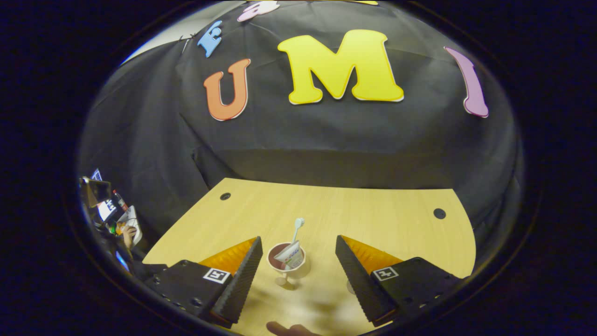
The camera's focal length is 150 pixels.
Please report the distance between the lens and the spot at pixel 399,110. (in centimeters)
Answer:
32.4
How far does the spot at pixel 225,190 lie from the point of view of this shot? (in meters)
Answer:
0.681
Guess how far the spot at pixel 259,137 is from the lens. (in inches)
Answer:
22.6
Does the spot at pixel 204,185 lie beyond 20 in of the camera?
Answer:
yes
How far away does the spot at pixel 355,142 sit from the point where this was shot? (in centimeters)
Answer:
44.1
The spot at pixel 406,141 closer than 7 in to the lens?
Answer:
no
